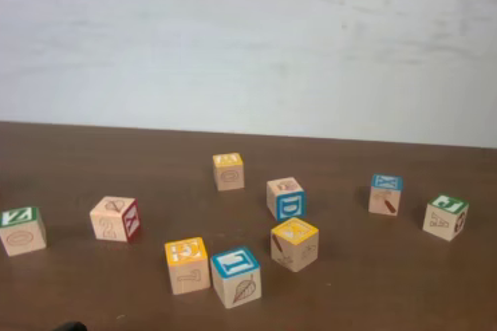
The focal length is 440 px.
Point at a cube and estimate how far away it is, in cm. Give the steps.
Location: (236, 271)
Edge pixels: (229, 250), (244, 303)
Apparent size = √((244 − 229)² + (303 − 250)²) = 55 px
Real size ≈ 4.2 cm
Depth = focal length × real size ÷ apparent size = 440 × 4.2 ÷ 55 = 33.6 cm
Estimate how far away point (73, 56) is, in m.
0.60
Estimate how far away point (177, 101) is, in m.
0.62
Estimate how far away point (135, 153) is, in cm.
57.0
